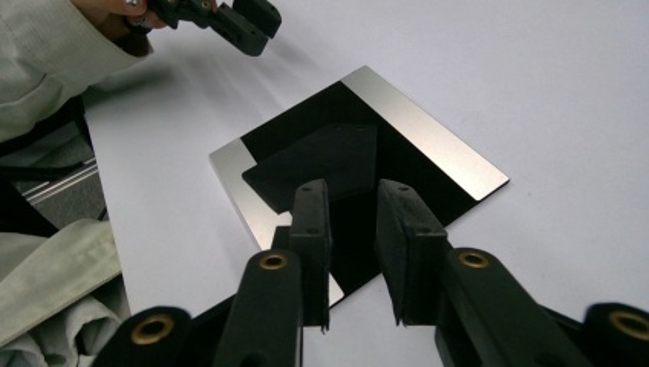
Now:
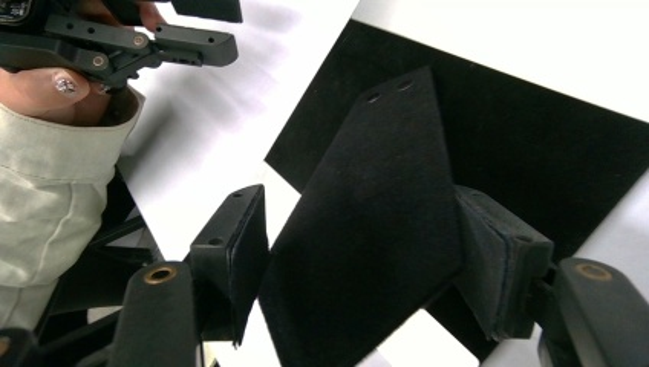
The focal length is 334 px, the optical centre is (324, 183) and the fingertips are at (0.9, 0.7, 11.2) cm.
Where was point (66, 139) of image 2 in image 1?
[85, 37]
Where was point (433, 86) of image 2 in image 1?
[376, 136]
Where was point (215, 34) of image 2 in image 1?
[257, 30]
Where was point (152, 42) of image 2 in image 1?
[212, 11]
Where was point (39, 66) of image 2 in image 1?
out of view
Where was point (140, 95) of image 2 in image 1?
[151, 48]
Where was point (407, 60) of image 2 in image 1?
[367, 117]
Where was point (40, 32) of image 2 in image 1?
out of view
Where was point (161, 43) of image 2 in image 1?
[218, 15]
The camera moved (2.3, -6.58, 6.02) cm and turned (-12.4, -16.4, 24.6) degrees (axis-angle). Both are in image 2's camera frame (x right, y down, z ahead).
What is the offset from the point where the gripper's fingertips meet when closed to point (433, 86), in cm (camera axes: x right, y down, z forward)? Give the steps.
Match in image 1: (376, 136)
Lens distortion: small
With the camera's turn undone = (376, 136) rotated by (12.4, 16.4, -24.6) degrees = (440, 10)
Parallax in y = 10 − 86 = -76 px
Pixels from centre = 10 − 183 = -173 px
Depth = (focal length × move down − pixels from centre × move ahead) ÷ parallax = (334 × (-6.58) − (-173) × 6.02) ÷ (-76) = (-2197.72 − (-1041.46)) ÷ (-76) = -1156.26 ÷ (-76) = 15.2 cm
Right of the camera = (x − centre x) × depth ÷ focal length = (433 − 324) × 15.2 ÷ 334 = 5.0 cm
Down from the camera = (y − centre y) × depth ÷ focal length = (86 − 183) × 15.2 ÷ 334 = -4.4 cm
From the fingertips = (right, down, depth) − fingertips = (5.0, -4.4, 15.2) − (0.9, 0.7, 11.2) = (4.1, -5.1, 4.0) cm
Would the fingertips close on that exact spot? no
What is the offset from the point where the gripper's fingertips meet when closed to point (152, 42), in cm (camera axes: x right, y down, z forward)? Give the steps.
Match in image 1: (212, 11)
Lens distortion: small
With the camera's turn undone = (212, 11) rotated by (12.4, 16.4, -24.6) degrees = (224, -22)
Parallax in x = 224 − 152 = 72 px
Pixels from centre = 224 − 324 = -100 px
Depth = (focal length × move right − pixels from centre × move ahead) ÷ parallax = (334 × 2.3 − (-100) × 6.02) ÷ 72 = (768.2 − (-602)) ÷ 72 = 1370.2 ÷ 72 = 19.0 cm
Right of the camera = (x − centre x) × depth ÷ focal length = (152 − 324) × 19.0 ÷ 334 = -9.8 cm
Down from the camera = (y − centre y) × depth ÷ focal length = (42 − 183) × 19.0 ÷ 334 = -8.0 cm
From the fingertips = (right, down, depth) − fingertips = (-9.8, -8.0, 19.0) − (0.9, 0.7, 11.2) = (-10.7, -8.7, 7.8) cm
Would the fingertips close on that exact spot? no
